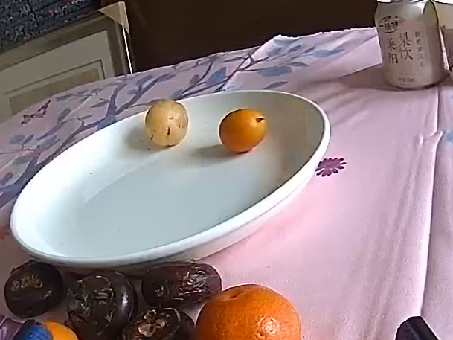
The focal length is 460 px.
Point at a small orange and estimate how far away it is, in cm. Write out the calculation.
Location: (242, 129)
Opposite edges: (218, 131), (267, 131)
Size in pixels = 267 - 218 = 49 px
True size: about 4.1 cm
Distance from the camera = focal length * true size / size in pixels = 460 * 4.1 / 49 = 38.5 cm
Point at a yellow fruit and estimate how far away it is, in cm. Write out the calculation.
Location: (166, 123)
Opposite edges: (166, 100), (166, 148)
Size in pixels = 148 - 100 = 48 px
True size: about 4.7 cm
Distance from the camera = focal length * true size / size in pixels = 460 * 4.7 / 48 = 45.0 cm
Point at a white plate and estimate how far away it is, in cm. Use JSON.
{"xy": [75, 235], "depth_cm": 34.0}
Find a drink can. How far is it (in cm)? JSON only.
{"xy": [406, 39], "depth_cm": 39.6}
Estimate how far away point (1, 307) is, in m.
0.301
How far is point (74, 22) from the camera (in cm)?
130.4
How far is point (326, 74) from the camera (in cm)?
50.8
